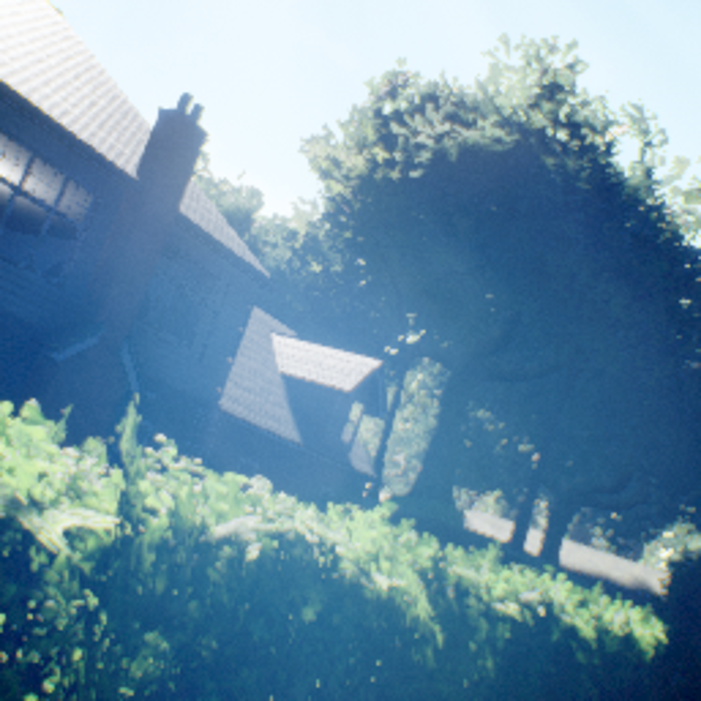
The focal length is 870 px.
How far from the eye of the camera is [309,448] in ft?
85.2

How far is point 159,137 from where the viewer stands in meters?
17.4

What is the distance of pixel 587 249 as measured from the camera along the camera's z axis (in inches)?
2041

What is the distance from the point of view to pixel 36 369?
1627 centimetres

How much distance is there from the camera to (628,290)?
4510 centimetres

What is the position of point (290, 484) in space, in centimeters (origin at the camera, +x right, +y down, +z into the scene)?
(-181, 377, 2591)

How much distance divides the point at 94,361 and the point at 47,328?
110 cm

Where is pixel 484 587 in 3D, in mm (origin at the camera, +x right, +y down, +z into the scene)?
(1378, 2446, 9658)

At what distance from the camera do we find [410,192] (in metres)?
55.4

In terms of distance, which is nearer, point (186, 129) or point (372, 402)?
point (186, 129)

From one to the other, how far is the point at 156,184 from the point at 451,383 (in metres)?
44.0

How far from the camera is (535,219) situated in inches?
1811

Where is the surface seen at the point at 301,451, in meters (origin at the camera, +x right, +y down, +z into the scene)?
(-1.45, 2.76, 25.24)

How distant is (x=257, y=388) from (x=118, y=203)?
9.10 m

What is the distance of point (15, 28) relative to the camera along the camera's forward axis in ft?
54.0

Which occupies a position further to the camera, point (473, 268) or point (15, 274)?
point (473, 268)

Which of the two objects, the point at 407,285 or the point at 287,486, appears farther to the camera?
the point at 407,285

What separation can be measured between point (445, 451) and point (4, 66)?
4738 centimetres

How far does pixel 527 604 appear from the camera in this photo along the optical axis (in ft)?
38.4

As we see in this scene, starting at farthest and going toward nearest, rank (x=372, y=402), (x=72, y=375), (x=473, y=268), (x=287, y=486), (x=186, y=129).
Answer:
1. (x=473, y=268)
2. (x=372, y=402)
3. (x=287, y=486)
4. (x=186, y=129)
5. (x=72, y=375)

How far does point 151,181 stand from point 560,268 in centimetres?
3528

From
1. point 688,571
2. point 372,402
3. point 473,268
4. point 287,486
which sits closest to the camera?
point 287,486

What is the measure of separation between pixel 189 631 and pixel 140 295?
41.9 feet
